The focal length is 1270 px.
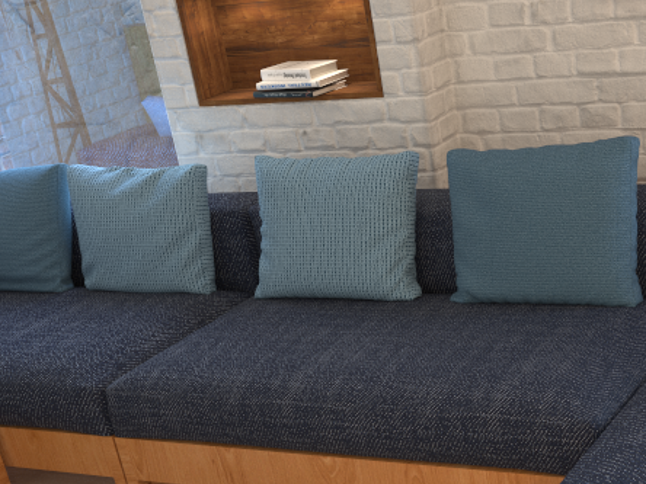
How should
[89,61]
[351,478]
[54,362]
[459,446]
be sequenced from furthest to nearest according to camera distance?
[89,61]
[54,362]
[351,478]
[459,446]

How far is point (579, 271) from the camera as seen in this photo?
3.32m

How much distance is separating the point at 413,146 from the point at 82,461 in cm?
136

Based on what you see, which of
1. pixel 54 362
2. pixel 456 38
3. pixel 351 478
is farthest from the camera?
pixel 456 38

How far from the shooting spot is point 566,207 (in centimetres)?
333

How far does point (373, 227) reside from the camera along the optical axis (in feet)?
12.0

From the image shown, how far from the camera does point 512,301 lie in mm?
3446

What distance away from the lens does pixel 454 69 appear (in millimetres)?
4065

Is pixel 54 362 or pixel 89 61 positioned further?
pixel 89 61

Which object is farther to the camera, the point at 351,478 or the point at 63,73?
the point at 63,73

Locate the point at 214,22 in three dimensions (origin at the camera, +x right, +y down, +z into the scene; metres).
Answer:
(-0.33, -0.67, 4.45)

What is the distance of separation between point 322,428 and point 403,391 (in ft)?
0.75

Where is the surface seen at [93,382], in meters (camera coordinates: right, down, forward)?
(-0.62, 0.38, 3.55)

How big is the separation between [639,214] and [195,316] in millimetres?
1364

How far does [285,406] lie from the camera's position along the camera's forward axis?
126 inches

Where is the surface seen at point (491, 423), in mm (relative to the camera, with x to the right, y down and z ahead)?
(378, 401, 2882)

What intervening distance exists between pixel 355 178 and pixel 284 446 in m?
0.85

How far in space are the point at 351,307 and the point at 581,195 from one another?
0.74 m

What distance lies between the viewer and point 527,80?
155 inches

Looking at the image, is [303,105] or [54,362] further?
[303,105]

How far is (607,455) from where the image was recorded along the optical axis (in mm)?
2518

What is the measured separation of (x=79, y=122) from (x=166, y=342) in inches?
58.9

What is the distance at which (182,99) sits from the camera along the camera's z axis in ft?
14.5
